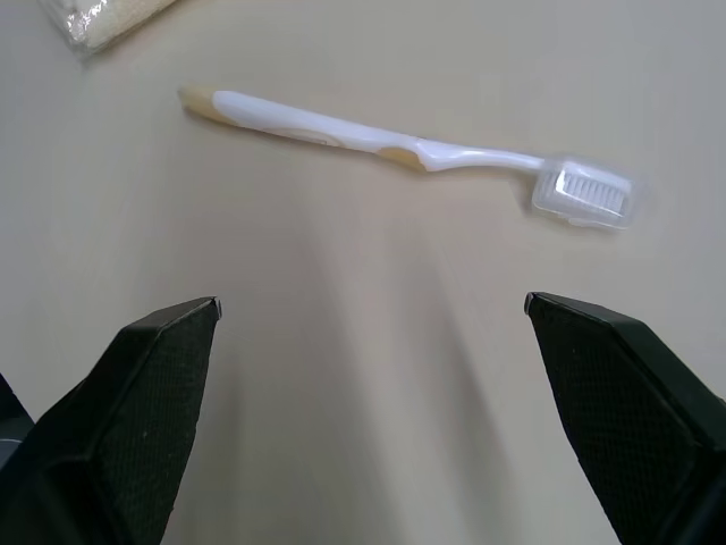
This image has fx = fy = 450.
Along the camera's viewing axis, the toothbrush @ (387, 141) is 17 centimetres out.
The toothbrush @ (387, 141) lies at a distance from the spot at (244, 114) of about 6 centimetres.
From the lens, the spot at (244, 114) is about 17 centimetres away.
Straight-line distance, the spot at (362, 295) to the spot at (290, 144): 7 centimetres.
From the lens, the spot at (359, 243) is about 17 centimetres away.
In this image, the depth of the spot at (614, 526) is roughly 7 centimetres.
